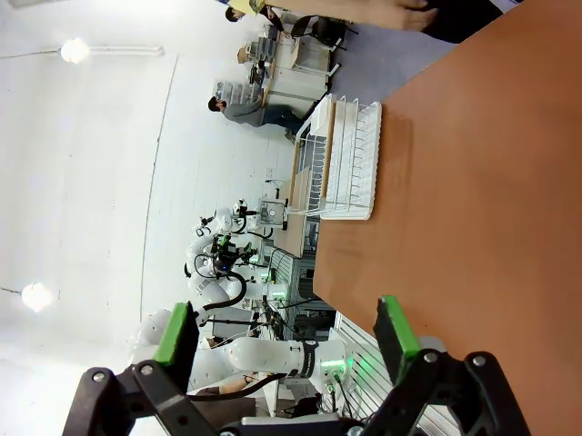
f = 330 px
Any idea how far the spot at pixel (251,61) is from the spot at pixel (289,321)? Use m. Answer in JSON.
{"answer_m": 4.63}
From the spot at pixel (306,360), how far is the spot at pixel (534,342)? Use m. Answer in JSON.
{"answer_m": 0.77}
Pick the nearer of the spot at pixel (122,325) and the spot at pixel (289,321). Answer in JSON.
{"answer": "spot at pixel (289,321)"}
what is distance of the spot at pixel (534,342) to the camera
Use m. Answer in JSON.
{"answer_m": 0.30}
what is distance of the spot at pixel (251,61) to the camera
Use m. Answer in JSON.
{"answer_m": 5.13}
